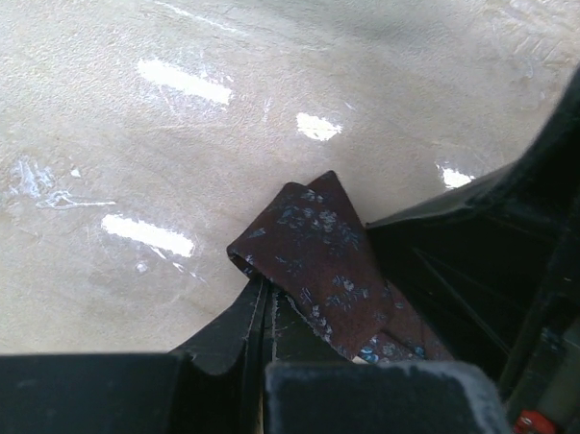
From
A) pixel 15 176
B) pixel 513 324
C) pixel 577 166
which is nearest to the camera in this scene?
pixel 577 166

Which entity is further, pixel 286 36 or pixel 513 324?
pixel 286 36

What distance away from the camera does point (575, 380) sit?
77 millimetres

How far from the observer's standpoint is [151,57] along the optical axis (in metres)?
0.155

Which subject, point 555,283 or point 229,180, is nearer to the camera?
point 555,283

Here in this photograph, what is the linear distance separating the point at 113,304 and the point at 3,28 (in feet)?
0.396

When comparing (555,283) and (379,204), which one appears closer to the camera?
(555,283)

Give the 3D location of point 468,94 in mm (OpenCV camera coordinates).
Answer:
(80, -55, 168)

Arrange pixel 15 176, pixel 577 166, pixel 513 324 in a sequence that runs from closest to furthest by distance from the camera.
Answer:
pixel 577 166 → pixel 513 324 → pixel 15 176

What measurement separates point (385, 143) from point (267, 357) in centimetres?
12.0

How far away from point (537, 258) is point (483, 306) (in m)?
0.028

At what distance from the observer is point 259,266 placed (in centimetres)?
11.8

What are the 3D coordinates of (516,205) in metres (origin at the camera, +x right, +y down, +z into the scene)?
(0.051, -0.003, 0.084)

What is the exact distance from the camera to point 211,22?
0.155 meters

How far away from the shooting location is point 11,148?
0.155 metres

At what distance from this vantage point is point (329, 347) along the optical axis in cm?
8.0

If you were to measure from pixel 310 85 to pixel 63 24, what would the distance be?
10.2cm

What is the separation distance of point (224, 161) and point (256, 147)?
15 millimetres

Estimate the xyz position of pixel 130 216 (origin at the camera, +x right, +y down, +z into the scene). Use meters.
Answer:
(-0.070, 0.000, 0.163)

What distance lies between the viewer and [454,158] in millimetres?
171

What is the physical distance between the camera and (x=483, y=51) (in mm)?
165

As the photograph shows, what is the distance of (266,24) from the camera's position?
0.514ft

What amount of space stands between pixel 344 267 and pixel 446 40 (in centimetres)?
11.3
